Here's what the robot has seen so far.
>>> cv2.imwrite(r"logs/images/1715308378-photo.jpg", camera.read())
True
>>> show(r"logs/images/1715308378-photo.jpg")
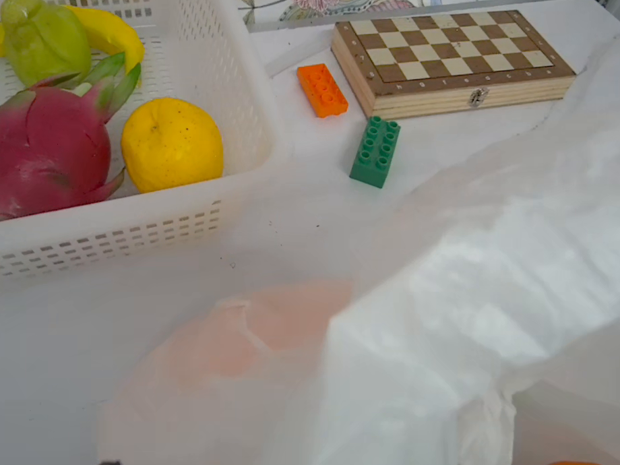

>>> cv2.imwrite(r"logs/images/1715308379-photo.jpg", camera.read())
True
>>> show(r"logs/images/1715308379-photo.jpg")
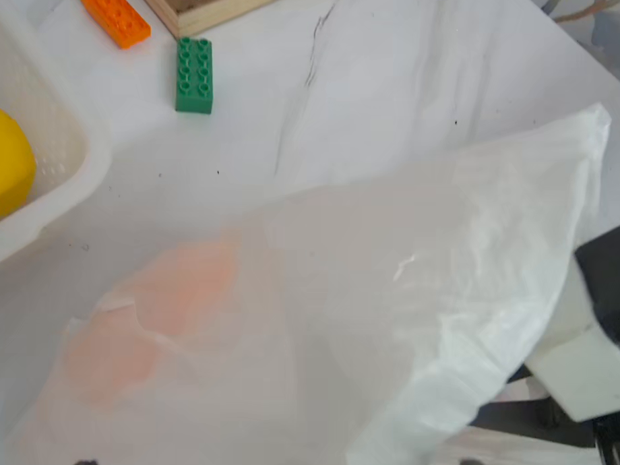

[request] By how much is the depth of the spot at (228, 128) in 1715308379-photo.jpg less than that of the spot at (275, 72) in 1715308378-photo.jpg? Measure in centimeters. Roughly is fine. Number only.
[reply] 9
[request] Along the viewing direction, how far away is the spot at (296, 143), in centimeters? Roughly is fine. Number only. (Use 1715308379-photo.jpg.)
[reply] 42
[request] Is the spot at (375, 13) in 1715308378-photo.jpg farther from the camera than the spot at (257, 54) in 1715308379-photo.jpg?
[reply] yep
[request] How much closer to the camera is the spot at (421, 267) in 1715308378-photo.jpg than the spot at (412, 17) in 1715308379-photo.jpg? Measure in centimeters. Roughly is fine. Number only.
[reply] 46
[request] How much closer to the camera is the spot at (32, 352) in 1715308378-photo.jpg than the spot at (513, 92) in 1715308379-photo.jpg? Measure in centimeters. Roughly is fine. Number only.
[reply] 24
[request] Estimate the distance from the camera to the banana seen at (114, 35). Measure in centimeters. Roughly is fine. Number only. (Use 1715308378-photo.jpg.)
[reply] 43
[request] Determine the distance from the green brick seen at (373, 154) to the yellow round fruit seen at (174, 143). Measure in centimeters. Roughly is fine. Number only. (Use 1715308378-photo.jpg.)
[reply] 18
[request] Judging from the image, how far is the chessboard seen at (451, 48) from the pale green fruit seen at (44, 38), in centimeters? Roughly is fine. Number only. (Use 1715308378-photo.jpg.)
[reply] 40
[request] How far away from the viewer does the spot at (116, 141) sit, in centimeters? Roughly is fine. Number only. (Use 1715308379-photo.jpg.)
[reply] 37
